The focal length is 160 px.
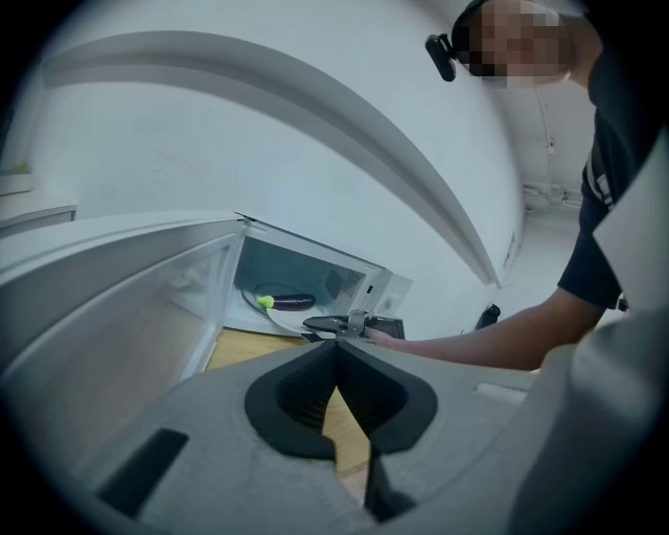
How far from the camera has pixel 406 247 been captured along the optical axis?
837mm

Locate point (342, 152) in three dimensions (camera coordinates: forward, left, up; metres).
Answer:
(0.547, -0.029, 0.454)

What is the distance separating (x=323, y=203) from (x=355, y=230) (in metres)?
0.188

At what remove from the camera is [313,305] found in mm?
465

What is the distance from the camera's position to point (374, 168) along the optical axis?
2.038 feet

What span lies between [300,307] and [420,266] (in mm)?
847

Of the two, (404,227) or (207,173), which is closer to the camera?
(207,173)

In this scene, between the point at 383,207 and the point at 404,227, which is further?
the point at 404,227

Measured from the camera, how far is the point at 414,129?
46.0 centimetres

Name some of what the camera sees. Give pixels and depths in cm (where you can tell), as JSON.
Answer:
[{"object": "open door", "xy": [115, 313]}, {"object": "purple eggplant", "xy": [286, 302], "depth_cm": 39.1}]

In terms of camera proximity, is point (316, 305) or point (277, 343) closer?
point (277, 343)

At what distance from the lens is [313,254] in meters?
0.310

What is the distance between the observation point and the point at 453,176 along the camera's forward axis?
0.616m

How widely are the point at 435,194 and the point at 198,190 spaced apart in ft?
3.638

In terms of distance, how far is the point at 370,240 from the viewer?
2.398 ft

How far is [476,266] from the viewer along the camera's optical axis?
1.382 m

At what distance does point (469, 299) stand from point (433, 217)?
149.0cm

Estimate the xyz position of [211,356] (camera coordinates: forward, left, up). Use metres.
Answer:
(0.228, 0.232, -0.171)
